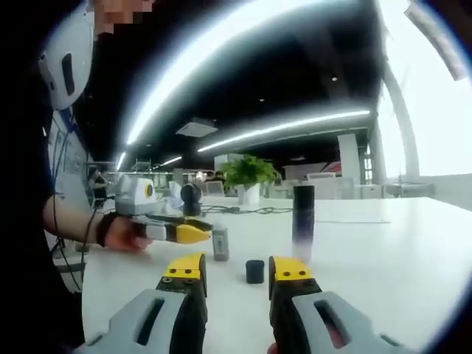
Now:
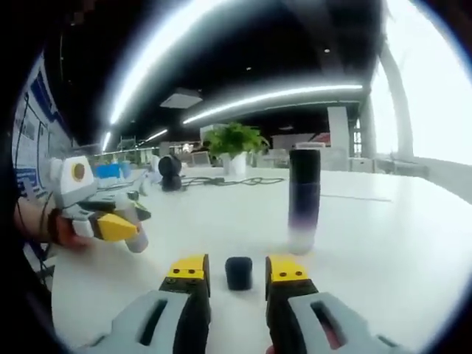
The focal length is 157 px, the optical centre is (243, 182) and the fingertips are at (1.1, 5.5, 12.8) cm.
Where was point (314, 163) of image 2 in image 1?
[310, 194]
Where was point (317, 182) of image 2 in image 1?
[313, 208]
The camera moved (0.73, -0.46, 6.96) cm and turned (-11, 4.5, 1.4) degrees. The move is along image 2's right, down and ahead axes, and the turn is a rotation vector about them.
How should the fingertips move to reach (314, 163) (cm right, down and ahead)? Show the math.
Match in image 1: (310, 194)
Lens distortion: small
Without the rotation = (310, 194) rotated by (11, -4.5, -1.4) degrees = (296, 162)
Shift in x = 296 - 314 = -18 px
Pixels from centre = 296 - 243 = 53 px
Depth = (focal length * move right - pixels from centre * move ahead) / shift = (157 * 0.73 - 53 * 6.96) / (-18) = (114.61 - 368.88) / (-18) = -254.27 / (-18) = 14.1 cm
Right of the camera: about 6.9 cm
Down from the camera: about -1.8 cm
Offset = (right, down, depth) - fingertips = (6.9, -1.8, 14.1) - (1.1, 5.5, 12.8) = (5.8, -7.3, 1.3) cm
Would closing now pinch that exact spot? no
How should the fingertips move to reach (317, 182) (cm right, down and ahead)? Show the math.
Match in image 1: (313, 208)
Lens distortion: too large to triangulate
Depth by eye: about 15.4 cm
Right of the camera: about 7.8 cm
Down from the camera: about 0.1 cm
Offset = (right, down, depth) - fingertips = (7.8, 0.1, 15.4) - (1.1, 5.5, 12.8) = (6.7, -5.4, 2.6) cm
Would closing now pinch that exact spot? no
